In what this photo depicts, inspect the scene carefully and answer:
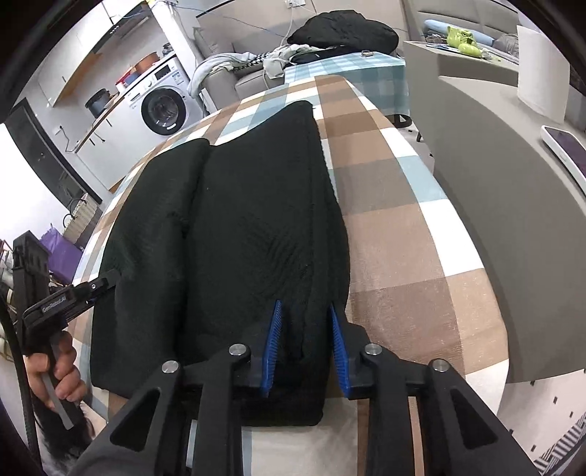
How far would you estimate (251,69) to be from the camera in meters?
1.285

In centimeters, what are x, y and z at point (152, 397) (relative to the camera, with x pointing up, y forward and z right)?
(-4.7, 5.0, -4.8)

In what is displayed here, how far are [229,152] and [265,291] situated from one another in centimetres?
19.4

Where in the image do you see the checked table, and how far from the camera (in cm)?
(385,219), 14.9 cm

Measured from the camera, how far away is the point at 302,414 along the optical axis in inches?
3.83

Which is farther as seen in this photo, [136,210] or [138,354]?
[136,210]

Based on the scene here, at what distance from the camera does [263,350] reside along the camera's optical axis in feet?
0.253

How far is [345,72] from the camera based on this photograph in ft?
2.417

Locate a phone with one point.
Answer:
(564, 150)

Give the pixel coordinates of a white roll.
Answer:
(541, 73)

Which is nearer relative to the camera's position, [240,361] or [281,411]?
[240,361]

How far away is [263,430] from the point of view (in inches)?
3.98

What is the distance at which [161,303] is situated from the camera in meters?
0.138

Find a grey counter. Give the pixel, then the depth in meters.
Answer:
(476,182), 0.240 meters

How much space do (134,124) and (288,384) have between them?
258.0 cm

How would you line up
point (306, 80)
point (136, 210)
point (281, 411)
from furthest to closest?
point (306, 80) > point (136, 210) > point (281, 411)

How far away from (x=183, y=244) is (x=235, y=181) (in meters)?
0.078

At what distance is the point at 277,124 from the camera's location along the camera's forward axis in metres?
0.246

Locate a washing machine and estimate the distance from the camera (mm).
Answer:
(160, 109), 1467 mm

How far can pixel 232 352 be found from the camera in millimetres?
72

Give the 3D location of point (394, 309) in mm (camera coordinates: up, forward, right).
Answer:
(-31, 116, 52)

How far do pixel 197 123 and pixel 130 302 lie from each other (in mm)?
549
